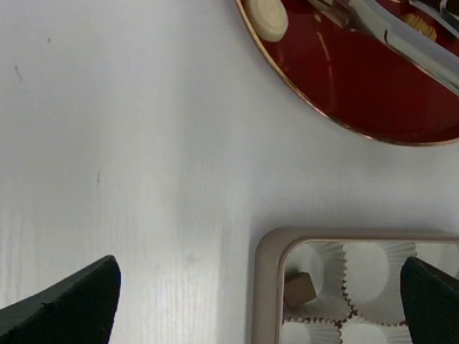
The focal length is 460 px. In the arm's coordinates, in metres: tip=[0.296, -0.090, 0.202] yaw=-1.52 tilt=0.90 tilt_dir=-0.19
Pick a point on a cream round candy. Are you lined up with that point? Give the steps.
Cream round candy: pixel (267, 14)
Spot straight below the gripper: (187, 236)
Gap right in the picture ≈ 0.052 m
Gap up in the picture ≈ 0.154 m
Picture right, in the arm's axes = (cos(yaw), sin(yaw)) = (cos(-1.52), sin(-1.52)) = (0.051, -0.999)
Picture up, in the arm's axes = (-sin(yaw), cos(yaw)) = (0.999, 0.051)
Move = gap right · picture right + gap up · picture up = 0.052 · (0.051, -0.999) + 0.154 · (0.999, 0.051) = (0.156, -0.044) m
New position = tip + move = (0.296, -0.090) + (0.156, -0.044) = (0.452, -0.134) m
Distance to move = √(0.156² + (-0.044)²) = 0.162 m
Lined up (within 0.02 m)? 0.162 ≥ 0.02, so no
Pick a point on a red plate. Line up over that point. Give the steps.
Red plate: pixel (358, 82)
Spot straight below the gripper: (187, 236)
Gap right in the picture ≈ 0.129 m
Gap up in the picture ≈ 0.116 m
Picture right, in the arm's axes = (cos(yaw), sin(yaw)) = (cos(-1.52), sin(-1.52)) = (0.051, -0.999)
Picture up, in the arm's axes = (-sin(yaw), cos(yaw)) = (0.999, 0.051)
Move = gap right · picture right + gap up · picture up = 0.129 · (0.051, -0.999) + 0.116 · (0.999, 0.051) = (0.122, -0.123) m
New position = tip + move = (0.296, -0.090) + (0.122, -0.123) = (0.418, -0.213) m
Distance to move = √(0.122² + (-0.123)²) = 0.173 m
Lined up already (within 0.02 m)? 0.173 ≥ 0.02, so no
